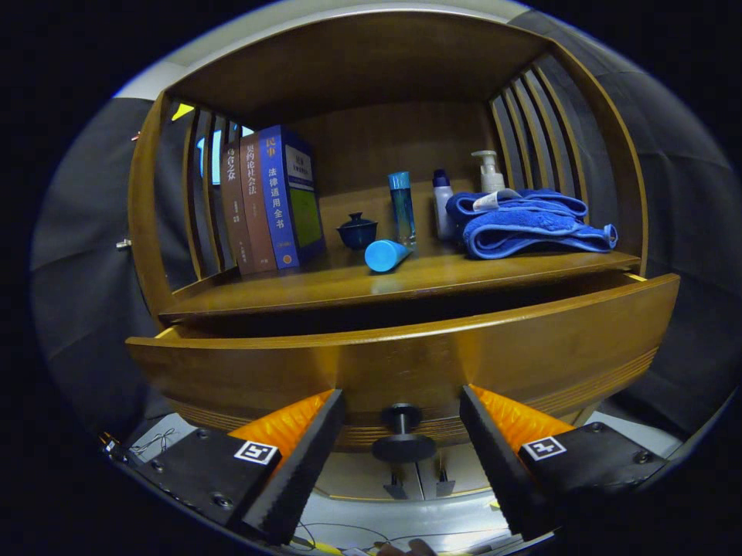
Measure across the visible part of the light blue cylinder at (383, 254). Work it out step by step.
True size ≈ 3.8 cm
Edges: (369, 269), (396, 242)
Apparent size = √((396 − 369)² + (269 − 242)²) = 38 px
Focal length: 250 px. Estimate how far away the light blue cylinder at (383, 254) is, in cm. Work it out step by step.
Depth = focal length × true size ÷ apparent size = 250 × 3.8 ÷ 38 = 25.0 cm
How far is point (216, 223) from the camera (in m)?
0.303
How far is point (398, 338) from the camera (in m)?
0.121
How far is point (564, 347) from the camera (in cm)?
12.7
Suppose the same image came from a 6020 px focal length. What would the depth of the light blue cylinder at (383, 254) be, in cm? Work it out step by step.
Depth = focal length × true size ÷ apparent size = 6020 × 3.8 ÷ 38 = 602.0 cm
